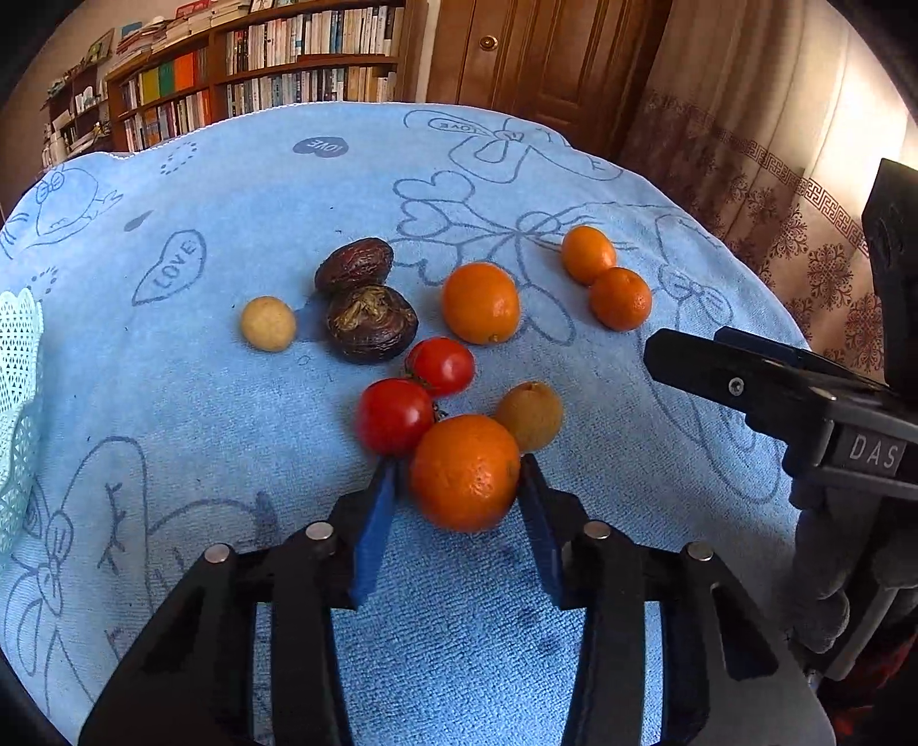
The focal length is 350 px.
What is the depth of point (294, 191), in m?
0.243
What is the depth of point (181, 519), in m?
0.096
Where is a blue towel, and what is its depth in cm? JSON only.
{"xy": [183, 439], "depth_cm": 11.6}
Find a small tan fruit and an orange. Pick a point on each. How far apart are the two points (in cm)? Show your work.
Small tan fruit: pixel (531, 410), depth: about 13.0 cm
Orange: pixel (466, 459), depth: about 10.1 cm
Offset across the image: about 2.7 cm
Depth offset = 13.0 - 10.1 = 2.9 cm
Total distance = sqrt(offset across the image^2 + depth offset^2) = sqrt(2.7^2 + 2.9^2) = 4.0 cm
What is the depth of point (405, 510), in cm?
11.9
